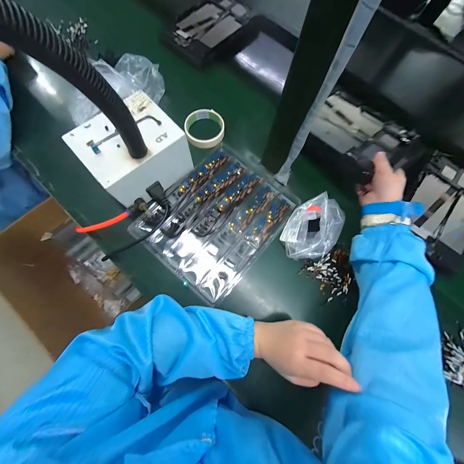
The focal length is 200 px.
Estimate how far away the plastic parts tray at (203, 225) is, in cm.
40.7
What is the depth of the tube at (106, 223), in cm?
38.0
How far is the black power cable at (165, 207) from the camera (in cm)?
37.8
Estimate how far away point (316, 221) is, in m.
0.343
